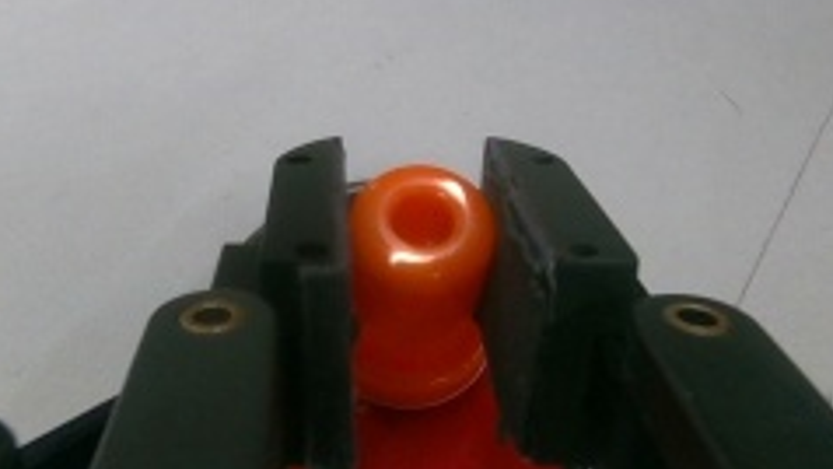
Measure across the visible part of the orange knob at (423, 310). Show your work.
Real size ≈ 3.2 cm
Edge pixels: (423, 166), (423, 404)
Size in the image = 404 - 166 = 238 px
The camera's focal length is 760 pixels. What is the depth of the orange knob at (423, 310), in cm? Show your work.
Depth = focal length · real size / size in the image = 760 · 3.2 / 238 = 10.2 cm
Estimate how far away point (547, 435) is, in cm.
8.6
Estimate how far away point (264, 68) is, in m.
0.163
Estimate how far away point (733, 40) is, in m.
0.178
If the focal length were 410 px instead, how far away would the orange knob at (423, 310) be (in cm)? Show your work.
Depth = focal length · real size / size in the image = 410 · 3.2 / 238 = 5.5 cm
